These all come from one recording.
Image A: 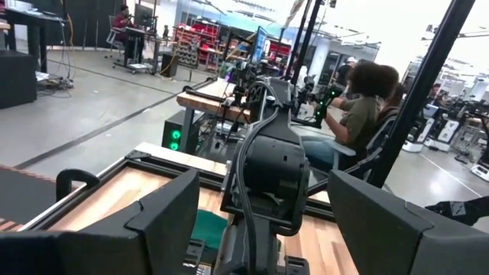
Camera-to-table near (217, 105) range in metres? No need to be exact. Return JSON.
{"answer_m": 1.8}
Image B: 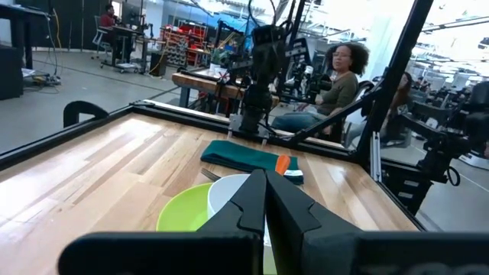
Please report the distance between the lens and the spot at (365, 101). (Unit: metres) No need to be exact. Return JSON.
{"answer_m": 0.7}
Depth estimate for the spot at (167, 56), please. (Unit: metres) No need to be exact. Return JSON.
{"answer_m": 5.4}
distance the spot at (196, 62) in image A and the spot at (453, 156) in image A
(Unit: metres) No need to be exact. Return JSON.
{"answer_m": 6.0}
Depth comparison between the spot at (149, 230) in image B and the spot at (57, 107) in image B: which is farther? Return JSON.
{"answer": "spot at (57, 107) in image B"}
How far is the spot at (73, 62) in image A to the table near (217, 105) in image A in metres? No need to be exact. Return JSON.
{"answer_m": 5.0}
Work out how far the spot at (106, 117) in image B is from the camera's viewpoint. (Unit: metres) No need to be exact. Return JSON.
{"answer_m": 0.6}
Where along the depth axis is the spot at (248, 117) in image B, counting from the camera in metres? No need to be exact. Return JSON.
{"answer_m": 0.8}
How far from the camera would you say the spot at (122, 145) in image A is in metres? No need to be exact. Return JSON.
{"answer_m": 2.7}
